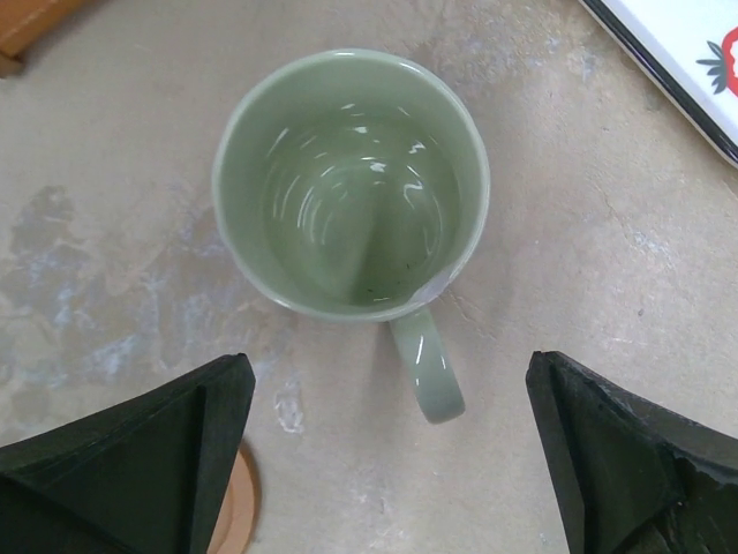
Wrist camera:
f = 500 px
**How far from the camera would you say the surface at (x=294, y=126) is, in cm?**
18.0 cm.

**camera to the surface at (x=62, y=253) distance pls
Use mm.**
254 mm.

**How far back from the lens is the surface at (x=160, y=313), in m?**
0.247 m.

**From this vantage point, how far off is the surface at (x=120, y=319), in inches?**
9.8 in.

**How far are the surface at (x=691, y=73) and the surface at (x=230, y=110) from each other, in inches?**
9.1 in.

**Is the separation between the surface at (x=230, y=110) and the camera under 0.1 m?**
Nope.

